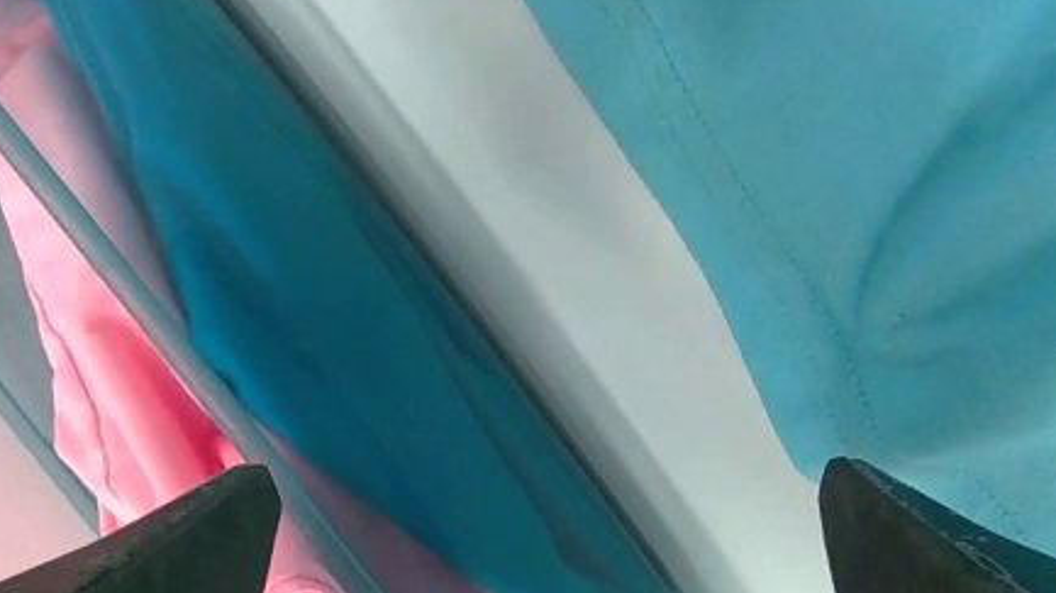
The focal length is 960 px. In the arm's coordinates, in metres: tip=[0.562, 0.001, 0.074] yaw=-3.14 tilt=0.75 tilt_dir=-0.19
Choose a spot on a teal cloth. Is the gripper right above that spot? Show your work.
Teal cloth: pixel (315, 308)
Where the gripper would land: (746, 308)
Offset right in the image ~ -0.081 m
Offset up in the image ~ -0.019 m
Image right, in the arm's axes = (cos(yaw), sin(yaw)) = (cos(-3.14), sin(-3.14)) = (-1.000, -0.002)
Image up, in the arm's axes = (-sin(yaw), cos(yaw)) = (0.002, -1.000)
Move = offset right * image right + offset up * image up = -0.081 * (-1.000, -0.002) + (-0.019) * (0.002, -1.000) = (0.081, 0.019) m
Goal = tip + move = (0.562, 0.001) + (0.081, 0.019) = (0.643, 0.020) m
Length of the move = sqrt(0.081**2 + 0.019**2) = 0.083 m
Lined up (within 0.02 m)? 0.083 >= 0.02, so no
